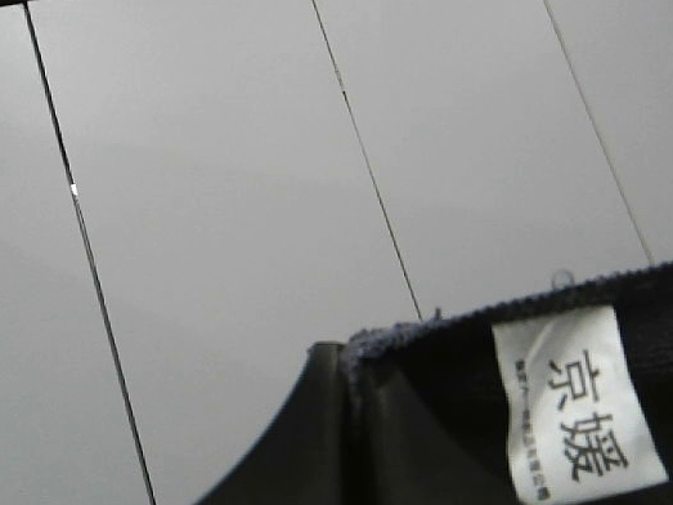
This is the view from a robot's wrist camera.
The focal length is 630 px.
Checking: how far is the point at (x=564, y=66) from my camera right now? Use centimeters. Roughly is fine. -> 74 centimeters
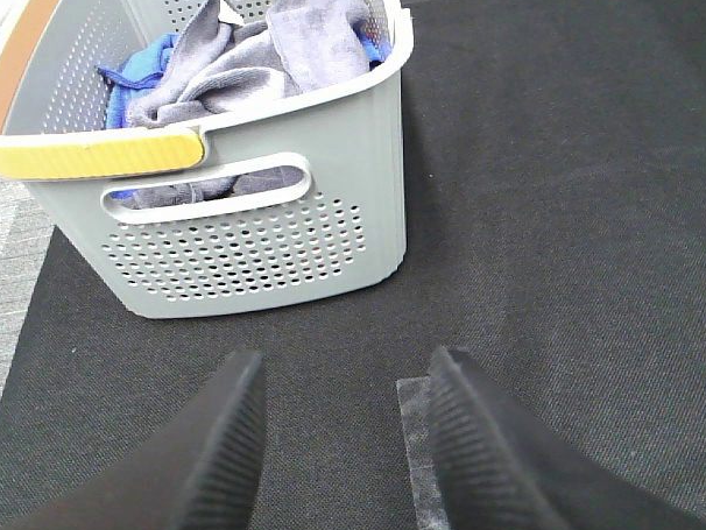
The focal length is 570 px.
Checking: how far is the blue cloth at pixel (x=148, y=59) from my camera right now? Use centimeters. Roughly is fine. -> 53 centimeters
